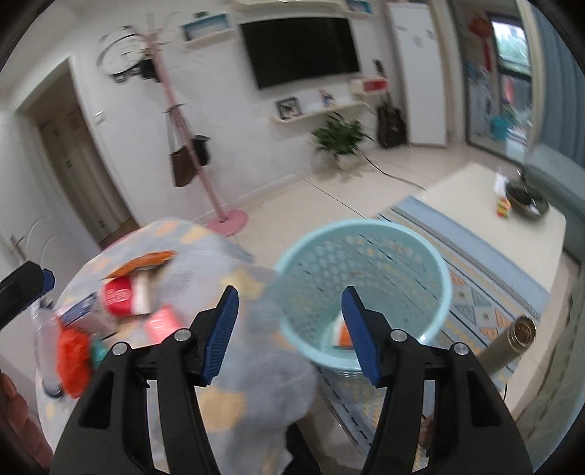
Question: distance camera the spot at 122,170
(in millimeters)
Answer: roughly 1335 millimeters

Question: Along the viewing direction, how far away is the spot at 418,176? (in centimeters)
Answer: roughly 165.0 centimeters

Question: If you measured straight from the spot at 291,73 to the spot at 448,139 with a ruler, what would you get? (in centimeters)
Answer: roughly 200.3 centimeters

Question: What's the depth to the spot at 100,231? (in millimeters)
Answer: roughly 2379 millimeters

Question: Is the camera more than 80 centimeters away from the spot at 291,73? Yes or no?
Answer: yes

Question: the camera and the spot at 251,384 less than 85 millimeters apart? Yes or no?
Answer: no

